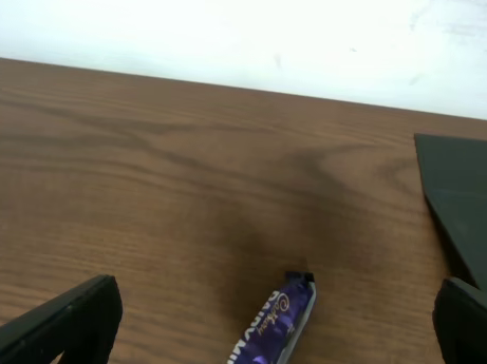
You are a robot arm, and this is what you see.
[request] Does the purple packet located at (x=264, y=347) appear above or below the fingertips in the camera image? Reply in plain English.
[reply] In the camera image, the purple packet located at (x=264, y=347) is below the fingertips.
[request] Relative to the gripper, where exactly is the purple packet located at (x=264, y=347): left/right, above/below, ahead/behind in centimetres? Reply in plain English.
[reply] Looks like 0.7 centimeters to the left, 13.9 centimeters down and 8.8 centimeters forward.
